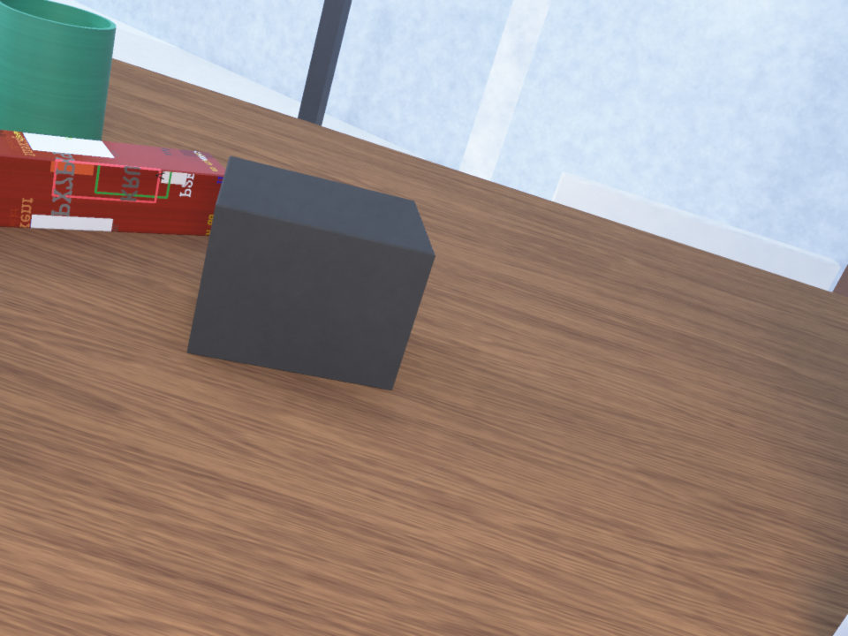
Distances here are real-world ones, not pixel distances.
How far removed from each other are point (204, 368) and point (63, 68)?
0.249 meters

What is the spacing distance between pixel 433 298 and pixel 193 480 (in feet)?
0.834

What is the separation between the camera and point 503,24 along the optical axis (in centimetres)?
381.4

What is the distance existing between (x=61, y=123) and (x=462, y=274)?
0.282m

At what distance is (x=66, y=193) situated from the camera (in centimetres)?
44.8

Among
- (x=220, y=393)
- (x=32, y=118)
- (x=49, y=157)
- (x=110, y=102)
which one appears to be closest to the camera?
(x=220, y=393)

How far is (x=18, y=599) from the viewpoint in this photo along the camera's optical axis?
0.234 metres

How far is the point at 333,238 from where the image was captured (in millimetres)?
363

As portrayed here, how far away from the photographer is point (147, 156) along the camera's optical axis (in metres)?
0.484

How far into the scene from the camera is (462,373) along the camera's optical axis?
1.456 ft

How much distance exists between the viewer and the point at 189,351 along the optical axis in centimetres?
37.9

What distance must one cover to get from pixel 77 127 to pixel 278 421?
0.946ft

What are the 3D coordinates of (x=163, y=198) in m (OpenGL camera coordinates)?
(-0.154, 0.071, -0.480)

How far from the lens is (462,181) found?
2.701 ft

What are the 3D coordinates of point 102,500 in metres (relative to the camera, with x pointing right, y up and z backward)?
(-0.111, -0.063, -0.279)

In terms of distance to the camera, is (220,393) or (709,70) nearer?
(220,393)

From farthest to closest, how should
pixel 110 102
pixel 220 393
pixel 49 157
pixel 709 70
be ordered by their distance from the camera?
pixel 709 70
pixel 110 102
pixel 49 157
pixel 220 393

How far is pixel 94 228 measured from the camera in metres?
0.466

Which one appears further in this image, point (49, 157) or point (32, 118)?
point (32, 118)

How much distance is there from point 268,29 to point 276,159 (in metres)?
4.134

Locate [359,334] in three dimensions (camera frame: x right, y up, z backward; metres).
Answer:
(-0.031, -0.008, -0.387)

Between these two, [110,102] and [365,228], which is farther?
[110,102]

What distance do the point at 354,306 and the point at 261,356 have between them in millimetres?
51
